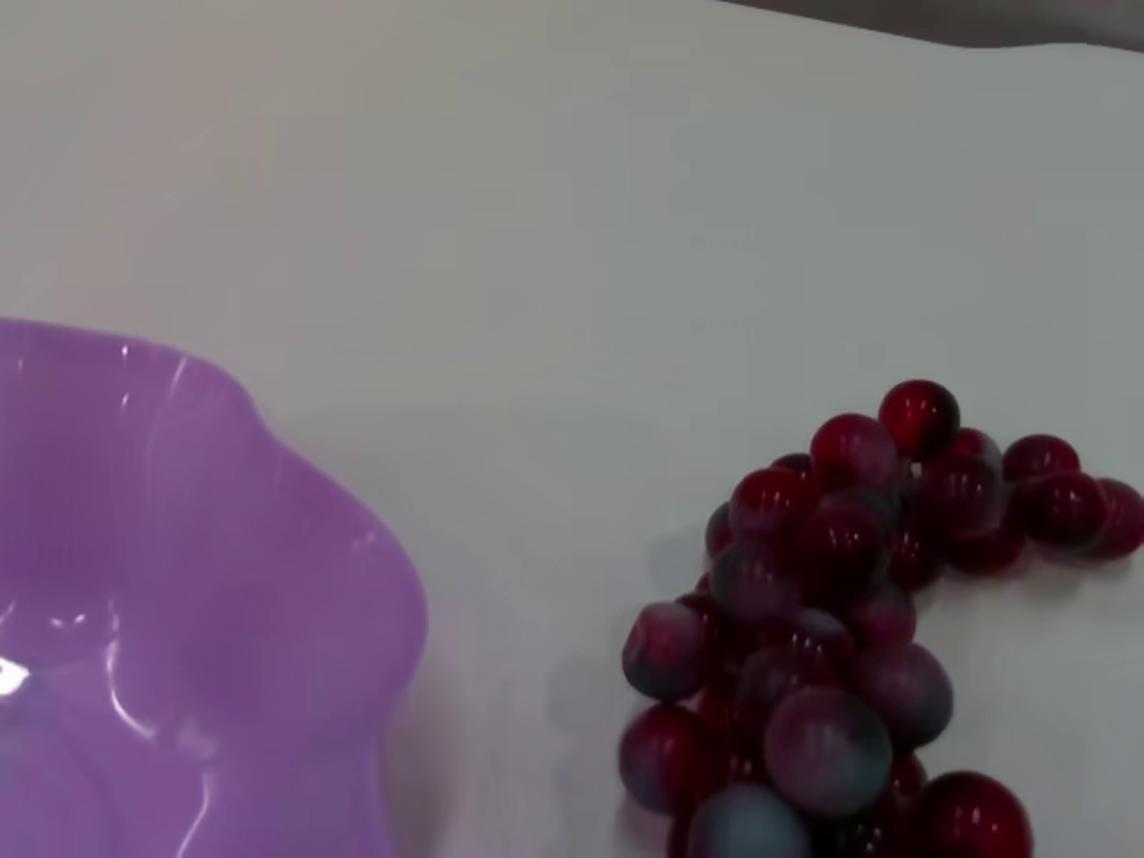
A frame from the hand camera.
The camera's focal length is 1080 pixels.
In reality, the grape seen at column 824, row 746 is 0.8 inches wide.
The grape seen at column 824, row 746 lies at roughly 7.0 inches from the camera.
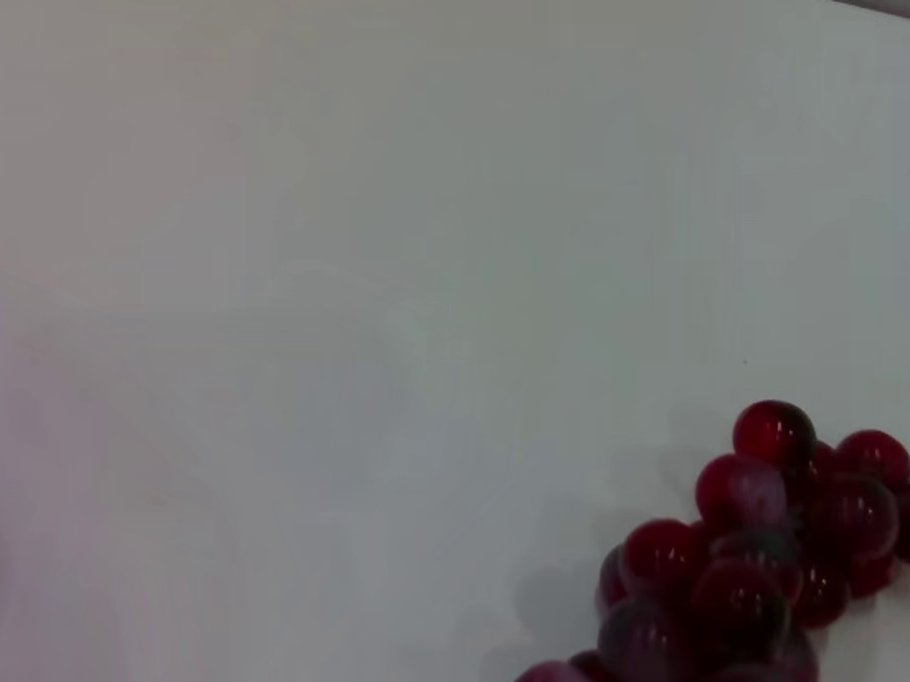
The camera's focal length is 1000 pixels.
The grape seen at column 740, row 491 lies at roughly 8.7 inches from the camera.
